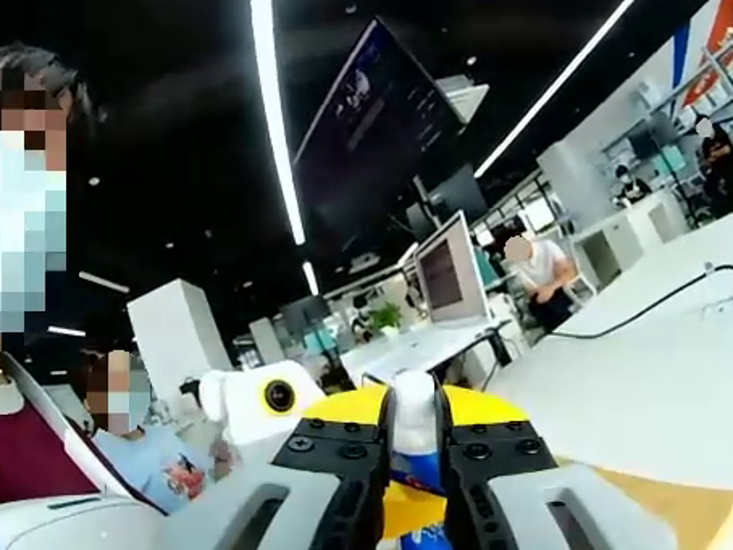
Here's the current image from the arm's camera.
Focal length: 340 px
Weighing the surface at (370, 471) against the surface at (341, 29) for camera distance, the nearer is the surface at (370, 471).
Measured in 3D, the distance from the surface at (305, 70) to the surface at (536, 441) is 348 cm.
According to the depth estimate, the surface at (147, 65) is 195 cm from the camera.
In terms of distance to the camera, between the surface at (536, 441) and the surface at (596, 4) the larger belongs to the surface at (596, 4).
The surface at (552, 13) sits 271 cm from the camera.
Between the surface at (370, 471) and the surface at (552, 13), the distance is 462 cm.
